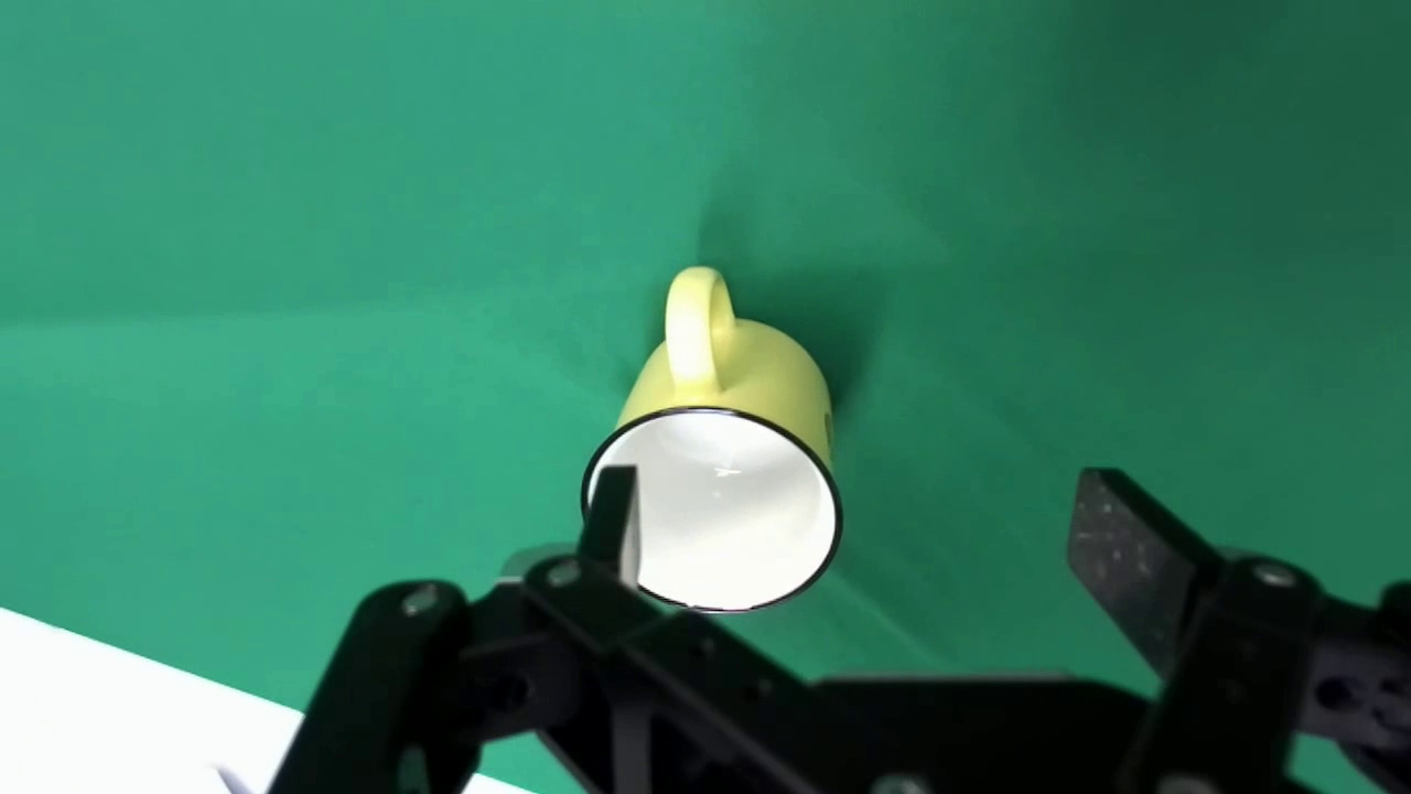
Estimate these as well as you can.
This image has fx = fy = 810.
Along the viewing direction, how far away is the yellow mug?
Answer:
About 36 cm from the camera.
